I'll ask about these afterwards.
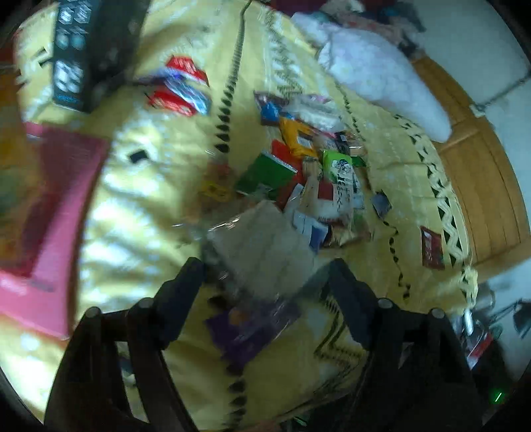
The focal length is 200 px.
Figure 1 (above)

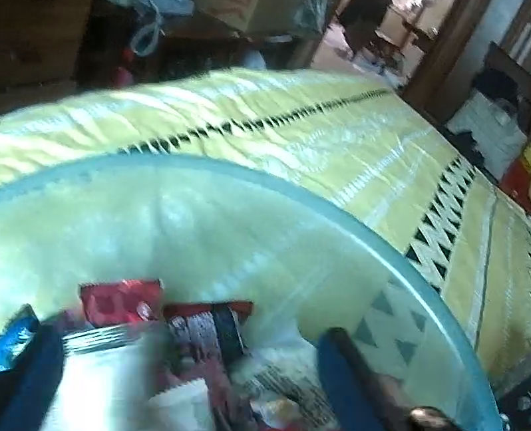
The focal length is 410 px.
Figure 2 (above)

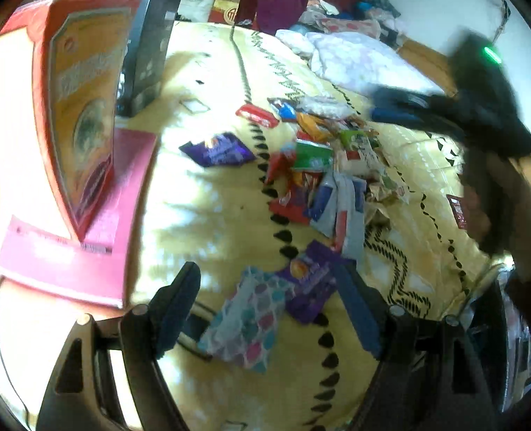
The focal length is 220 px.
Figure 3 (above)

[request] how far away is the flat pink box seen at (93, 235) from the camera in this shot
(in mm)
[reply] 122 mm
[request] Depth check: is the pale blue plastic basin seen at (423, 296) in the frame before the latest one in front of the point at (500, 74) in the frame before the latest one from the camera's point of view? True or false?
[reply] True
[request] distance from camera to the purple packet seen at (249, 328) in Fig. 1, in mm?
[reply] 155 mm
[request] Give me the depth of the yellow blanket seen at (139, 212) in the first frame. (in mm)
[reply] 160 mm
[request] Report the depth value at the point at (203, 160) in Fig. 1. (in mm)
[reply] 211 mm
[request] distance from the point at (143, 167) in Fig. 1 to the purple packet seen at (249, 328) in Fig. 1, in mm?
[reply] 179 mm
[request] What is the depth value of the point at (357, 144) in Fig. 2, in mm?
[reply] 780 mm
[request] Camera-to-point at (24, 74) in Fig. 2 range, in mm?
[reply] 913 mm
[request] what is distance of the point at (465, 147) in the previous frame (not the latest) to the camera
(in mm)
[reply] 1672 mm
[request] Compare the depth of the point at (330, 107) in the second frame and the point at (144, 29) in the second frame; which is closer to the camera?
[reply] The point at (330, 107) in the second frame
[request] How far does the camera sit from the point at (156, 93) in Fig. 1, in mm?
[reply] 199 mm
